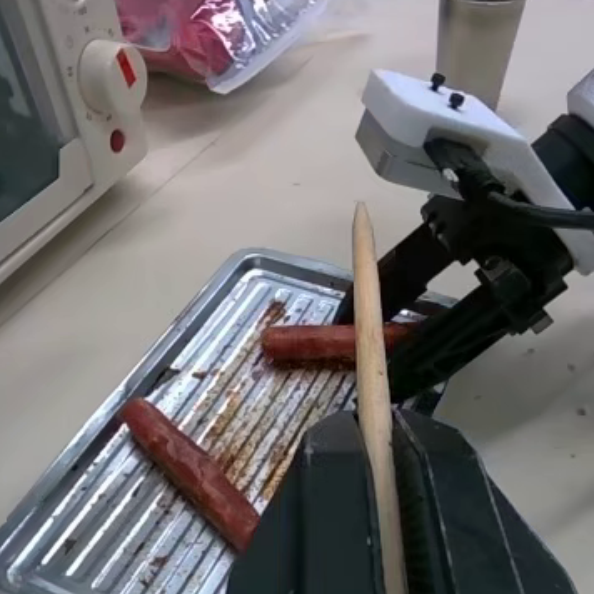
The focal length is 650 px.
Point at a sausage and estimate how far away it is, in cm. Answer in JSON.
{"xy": [199, 479], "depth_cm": 25.4}
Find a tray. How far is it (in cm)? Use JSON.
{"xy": [102, 563], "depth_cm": 23.6}
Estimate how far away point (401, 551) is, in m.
0.075
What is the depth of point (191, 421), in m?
0.289
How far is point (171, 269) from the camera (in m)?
0.364
